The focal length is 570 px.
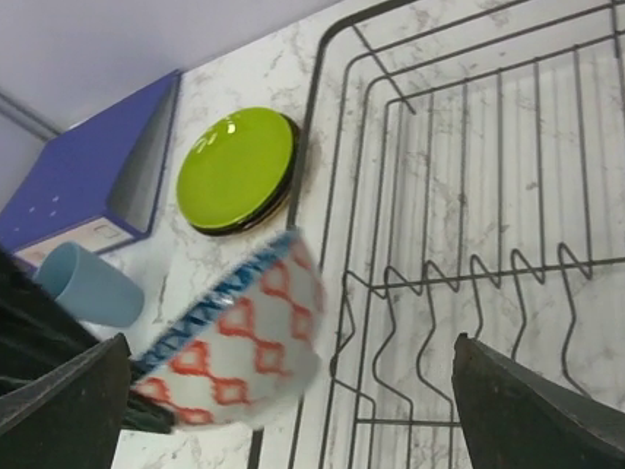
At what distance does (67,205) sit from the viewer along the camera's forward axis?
72.0cm

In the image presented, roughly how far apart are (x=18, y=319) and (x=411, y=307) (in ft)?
1.064

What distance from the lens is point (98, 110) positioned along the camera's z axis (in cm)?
96.3

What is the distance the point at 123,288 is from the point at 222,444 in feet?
0.741

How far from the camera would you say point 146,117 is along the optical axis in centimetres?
76.6

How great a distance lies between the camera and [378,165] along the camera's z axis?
0.558 meters

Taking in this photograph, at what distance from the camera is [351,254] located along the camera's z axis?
1.729 ft

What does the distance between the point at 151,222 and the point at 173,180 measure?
0.063 m

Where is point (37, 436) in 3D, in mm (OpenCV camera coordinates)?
(-47, 34, 93)

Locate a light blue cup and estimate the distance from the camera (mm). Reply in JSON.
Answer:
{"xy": [92, 287], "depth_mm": 598}

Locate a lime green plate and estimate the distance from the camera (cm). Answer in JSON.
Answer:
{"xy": [232, 173], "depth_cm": 63.5}

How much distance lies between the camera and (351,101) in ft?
2.037

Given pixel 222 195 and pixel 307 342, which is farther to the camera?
pixel 222 195

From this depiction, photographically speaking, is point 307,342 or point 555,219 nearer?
point 307,342

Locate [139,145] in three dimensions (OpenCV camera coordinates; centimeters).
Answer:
(-22.4, -11.5, 74.0)

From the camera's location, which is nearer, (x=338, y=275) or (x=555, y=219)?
(x=555, y=219)

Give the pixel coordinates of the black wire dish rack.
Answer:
(489, 272)

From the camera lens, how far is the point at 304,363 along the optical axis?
0.805 ft

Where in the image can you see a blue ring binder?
(95, 184)

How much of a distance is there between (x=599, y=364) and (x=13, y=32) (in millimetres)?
855

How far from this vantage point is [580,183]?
43.8 cm
